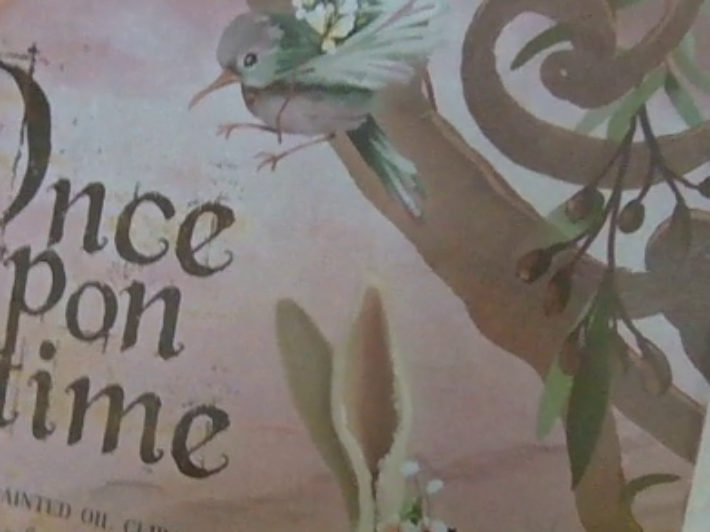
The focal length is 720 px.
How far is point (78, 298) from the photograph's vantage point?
0.104m

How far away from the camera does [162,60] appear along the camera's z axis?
10.8cm

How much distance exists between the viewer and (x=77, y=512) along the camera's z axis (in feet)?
0.329

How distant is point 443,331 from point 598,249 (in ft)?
0.083

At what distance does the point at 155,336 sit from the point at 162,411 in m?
0.011

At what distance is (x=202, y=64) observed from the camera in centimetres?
10.7

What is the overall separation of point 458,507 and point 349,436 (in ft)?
0.060

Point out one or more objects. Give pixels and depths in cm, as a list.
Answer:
- bird (316, 42): 10.6 cm

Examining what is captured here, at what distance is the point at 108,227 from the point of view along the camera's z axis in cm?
10.5

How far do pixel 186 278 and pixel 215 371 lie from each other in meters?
0.014

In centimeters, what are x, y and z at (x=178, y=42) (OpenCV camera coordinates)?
(-2.6, -3.2, 10.8)

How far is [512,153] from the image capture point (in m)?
0.104

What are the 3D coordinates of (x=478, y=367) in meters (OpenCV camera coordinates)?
(0.018, 0.014, 0.100)

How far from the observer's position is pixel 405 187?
103 millimetres

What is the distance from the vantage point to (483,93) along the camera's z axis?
10.5cm
